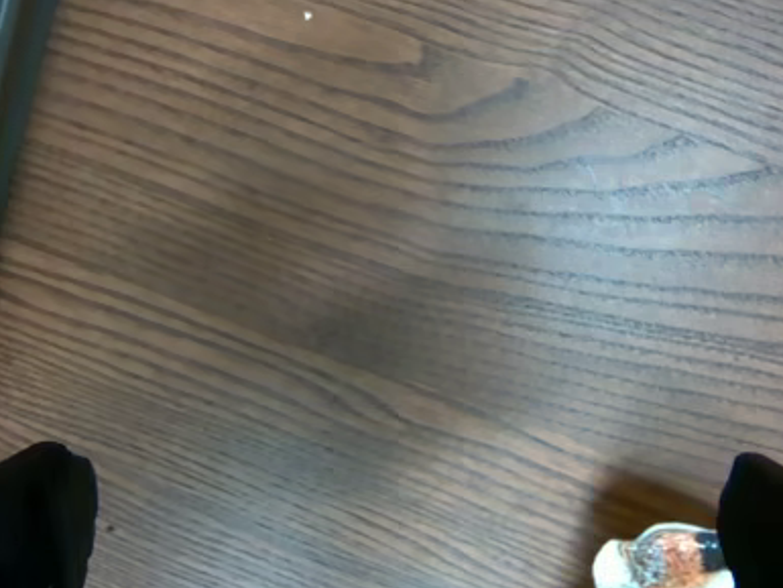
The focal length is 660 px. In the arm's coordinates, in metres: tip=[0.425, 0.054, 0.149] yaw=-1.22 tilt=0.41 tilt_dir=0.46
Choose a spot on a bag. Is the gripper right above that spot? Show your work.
Bag: at (668, 570)
Spot straight below the gripper: (415, 319)
Offset right in the picture ~ 0.095 m
Offset up in the picture ~ -0.091 m
Picture right, in the arm's axes = (cos(yaw), sin(yaw)) = (cos(-1.22), sin(-1.22)) = (0.344, -0.939)
Picture up, in the arm's axes = (-sin(yaw), cos(yaw)) = (0.939, 0.344)
Move = offset right * picture right + offset up * picture up = 0.095 * (0.344, -0.939) + (-0.091) * (0.939, 0.344) = (-0.053, -0.121) m
Target = tip + move = (0.425, 0.054) + (-0.053, -0.121) = (0.372, -0.067) m
Distance to move = sqrt((-0.053)**2 + (-0.121)**2) = 0.132 m
Lined up (within 0.02 m)? 0.132 >= 0.02, so no
